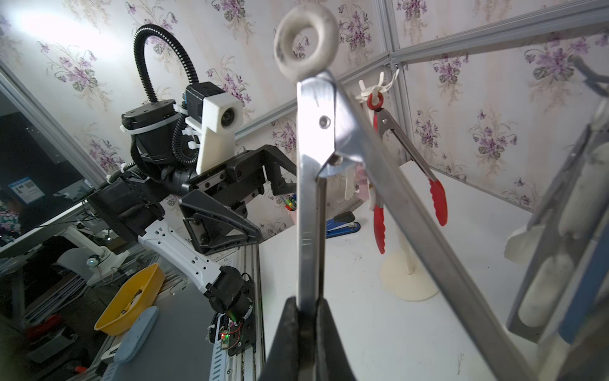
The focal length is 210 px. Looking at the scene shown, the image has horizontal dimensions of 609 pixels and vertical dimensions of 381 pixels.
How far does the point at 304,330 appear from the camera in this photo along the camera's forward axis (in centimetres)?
8.3

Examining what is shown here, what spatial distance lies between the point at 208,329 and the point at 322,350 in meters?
0.697

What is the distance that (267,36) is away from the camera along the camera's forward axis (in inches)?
25.63

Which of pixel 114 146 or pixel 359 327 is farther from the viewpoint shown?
pixel 114 146

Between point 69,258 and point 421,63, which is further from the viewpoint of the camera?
point 69,258

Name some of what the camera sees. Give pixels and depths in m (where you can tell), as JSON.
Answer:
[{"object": "cream-white rack", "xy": [408, 280], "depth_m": 0.496}, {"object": "ring", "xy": [307, 42]}]

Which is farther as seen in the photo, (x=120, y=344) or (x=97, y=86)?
(x=120, y=344)

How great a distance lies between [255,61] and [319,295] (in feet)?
2.405

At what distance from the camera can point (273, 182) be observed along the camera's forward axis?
288mm

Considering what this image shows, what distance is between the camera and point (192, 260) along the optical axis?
0.499 metres

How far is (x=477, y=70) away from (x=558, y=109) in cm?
18.0

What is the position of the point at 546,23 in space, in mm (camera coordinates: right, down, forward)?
(422, -272, 375)

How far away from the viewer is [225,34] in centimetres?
62.4

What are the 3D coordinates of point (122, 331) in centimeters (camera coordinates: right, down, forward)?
(-62.2, 44.6, 71.9)

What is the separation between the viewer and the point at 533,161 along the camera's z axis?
0.507m

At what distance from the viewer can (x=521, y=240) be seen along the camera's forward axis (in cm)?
22.9

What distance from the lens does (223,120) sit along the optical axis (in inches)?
8.17

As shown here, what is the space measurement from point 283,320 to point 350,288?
511 millimetres
